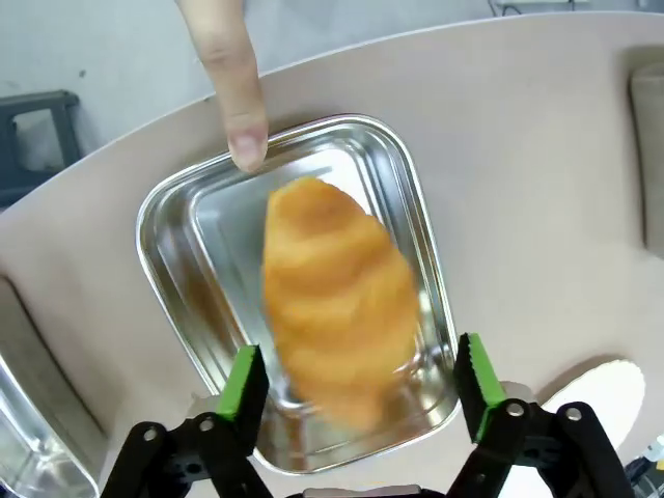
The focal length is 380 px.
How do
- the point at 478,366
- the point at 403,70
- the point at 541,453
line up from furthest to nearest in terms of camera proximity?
the point at 403,70, the point at 478,366, the point at 541,453

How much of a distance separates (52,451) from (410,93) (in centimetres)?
40.3

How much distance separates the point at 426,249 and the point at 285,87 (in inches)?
4.46

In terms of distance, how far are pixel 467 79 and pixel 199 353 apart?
0.703 ft

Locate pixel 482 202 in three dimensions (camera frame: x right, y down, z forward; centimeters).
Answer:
(9.6, -3.3, 22.5)

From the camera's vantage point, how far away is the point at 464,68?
0.197 meters

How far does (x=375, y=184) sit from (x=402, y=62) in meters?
0.073

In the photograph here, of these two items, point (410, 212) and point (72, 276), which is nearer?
point (410, 212)

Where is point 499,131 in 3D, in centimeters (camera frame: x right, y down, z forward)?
(10.5, -7.7, 21.2)

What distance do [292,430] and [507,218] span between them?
200mm

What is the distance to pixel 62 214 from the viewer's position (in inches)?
7.46

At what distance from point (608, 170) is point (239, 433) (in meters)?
0.298

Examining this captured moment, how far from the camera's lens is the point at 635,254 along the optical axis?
10.19 inches

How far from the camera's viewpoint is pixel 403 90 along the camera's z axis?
7.77 inches

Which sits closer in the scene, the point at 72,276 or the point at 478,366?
the point at 478,366

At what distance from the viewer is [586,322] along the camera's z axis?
0.270m

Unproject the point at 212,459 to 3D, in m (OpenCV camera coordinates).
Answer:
(-0.032, 0.054, 0.086)

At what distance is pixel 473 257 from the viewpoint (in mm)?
235

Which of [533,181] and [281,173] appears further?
[533,181]

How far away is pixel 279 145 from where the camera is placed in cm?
15.4

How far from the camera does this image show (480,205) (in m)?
0.225

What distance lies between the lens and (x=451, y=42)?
0.191m

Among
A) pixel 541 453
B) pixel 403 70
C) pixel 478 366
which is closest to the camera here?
pixel 541 453
